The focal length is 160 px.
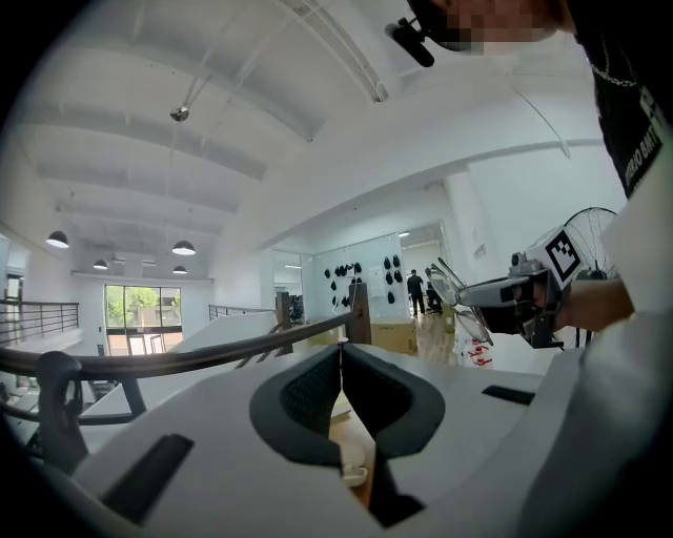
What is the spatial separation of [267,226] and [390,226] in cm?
248.8

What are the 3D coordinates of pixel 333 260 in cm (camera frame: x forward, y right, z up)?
(412.2, -9.1, 19.7)

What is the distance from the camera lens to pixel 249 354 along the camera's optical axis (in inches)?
24.42

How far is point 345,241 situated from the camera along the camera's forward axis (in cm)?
393.9

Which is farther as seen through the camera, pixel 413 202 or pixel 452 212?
pixel 413 202

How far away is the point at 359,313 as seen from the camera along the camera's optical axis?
1464 millimetres

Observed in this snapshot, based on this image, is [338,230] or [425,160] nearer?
[425,160]

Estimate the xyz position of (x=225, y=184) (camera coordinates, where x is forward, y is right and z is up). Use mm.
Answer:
(2854, -2473, 1848)

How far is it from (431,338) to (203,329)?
152.58 inches

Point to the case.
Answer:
[354,474]

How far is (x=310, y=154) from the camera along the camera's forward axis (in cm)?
202.9

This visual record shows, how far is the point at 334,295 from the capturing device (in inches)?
157.81

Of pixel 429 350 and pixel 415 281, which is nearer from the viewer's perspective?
pixel 429 350

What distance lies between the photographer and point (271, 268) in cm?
343.3

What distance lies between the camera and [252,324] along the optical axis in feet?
6.630

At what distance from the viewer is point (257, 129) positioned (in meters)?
1.834

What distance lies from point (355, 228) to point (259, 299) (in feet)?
8.961

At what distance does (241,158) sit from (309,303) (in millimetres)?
3630
